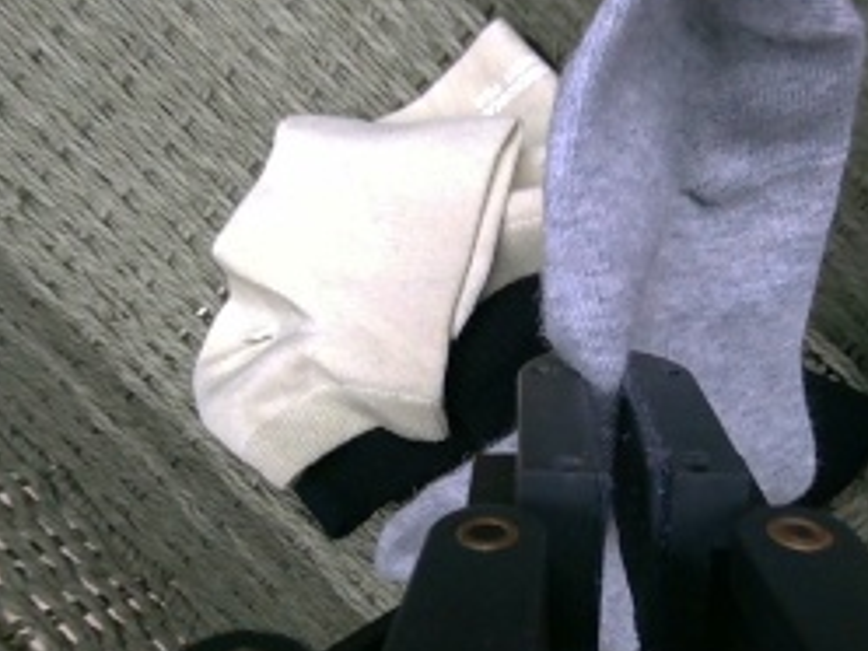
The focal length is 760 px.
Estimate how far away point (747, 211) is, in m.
0.119
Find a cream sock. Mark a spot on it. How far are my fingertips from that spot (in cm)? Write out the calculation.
Where the fingertips would meet: at (590, 425), depth ≈ 11.2 cm
Cream sock: at (369, 278), depth ≈ 20.9 cm
Forward = object depth - fingertip depth = 20.9 - 11.2 = 9.7 cm
Right of the fingertips ≈ -5.3 cm
Down from the fingertips ≈ -3.3 cm
Total distance = sqrt(forward^2 + right^2 + down^2) = sqrt(9.7^2 + (-5.3)^2 + (-3.3)^2) = 11.5 cm
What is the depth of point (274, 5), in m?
0.241
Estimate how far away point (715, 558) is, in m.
0.077
